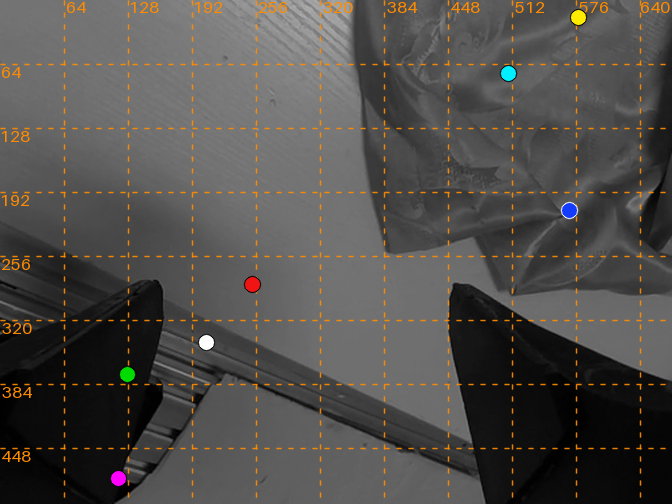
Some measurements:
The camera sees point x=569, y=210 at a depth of 363 millimetres.
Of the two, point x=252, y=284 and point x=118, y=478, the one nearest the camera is point x=118, y=478.
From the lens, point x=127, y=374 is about 123 millimetres away.
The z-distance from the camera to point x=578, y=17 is 321 millimetres.
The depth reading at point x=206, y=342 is 328 millimetres.
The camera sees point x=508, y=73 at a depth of 319 millimetres.
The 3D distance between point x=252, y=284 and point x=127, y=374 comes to 199 millimetres.
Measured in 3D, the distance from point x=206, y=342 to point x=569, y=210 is 261 millimetres.
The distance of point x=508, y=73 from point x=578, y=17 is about 57 millimetres.
